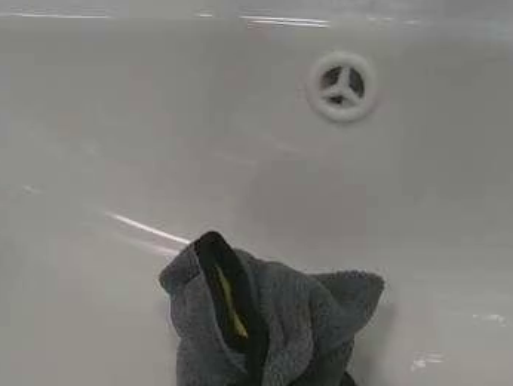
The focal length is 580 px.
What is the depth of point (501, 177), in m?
0.232
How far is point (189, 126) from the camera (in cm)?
27.0
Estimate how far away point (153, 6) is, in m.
0.260
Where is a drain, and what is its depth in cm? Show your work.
Position in the image: (341, 80)
Endpoints: (307, 87), (377, 87)
Apparent size = 377 − 307 = 70 px
Actual size ≈ 2.8 cm
Depth = focal length × actual size / apparent size = 580 × 2.8 / 70 = 23.2 cm
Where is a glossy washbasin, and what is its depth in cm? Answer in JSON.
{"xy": [5, 143], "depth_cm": 29.7}
